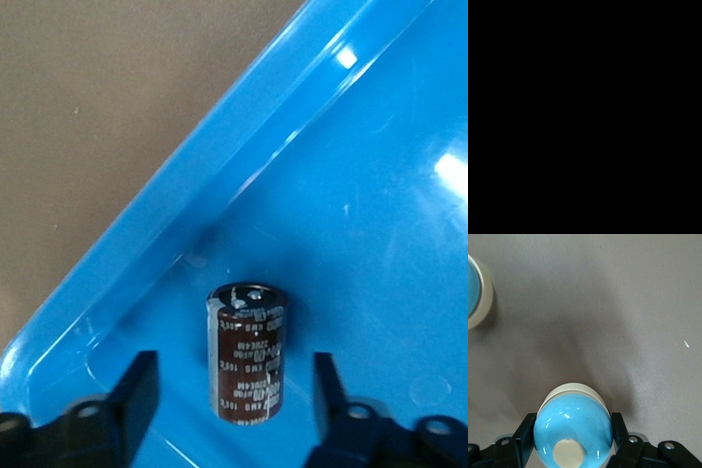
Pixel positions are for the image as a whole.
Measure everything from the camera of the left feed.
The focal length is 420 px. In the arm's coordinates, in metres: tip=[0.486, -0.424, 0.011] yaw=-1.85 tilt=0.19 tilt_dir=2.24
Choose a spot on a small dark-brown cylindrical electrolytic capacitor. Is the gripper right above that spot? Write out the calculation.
Small dark-brown cylindrical electrolytic capacitor: pixel (247, 351)
Going straight down, the gripper lands at: (234, 386)
Error right in the picture ≈ 0.008 m
Error up in the picture ≈ 0.024 m
Picture right, in the arm's axes = (cos(yaw), sin(yaw)) = (cos(-1.85), sin(-1.85)) = (-0.276, -0.961)
Picture up, in the arm's axes = (-sin(yaw), cos(yaw)) = (0.961, -0.276)
Move = error right × picture right + error up × picture up = 0.008 × (-0.276, -0.961) + 0.024 × (0.961, -0.276) = (0.021, -0.014) m
Target = tip + move = (0.486, -0.424) + (0.021, -0.014) = (0.507, -0.438) m
Length of the move = √(0.021² + (-0.014)²) = 0.025 m
Lined up (within 0.02 m)? 0.025 ≥ 0.02, so no
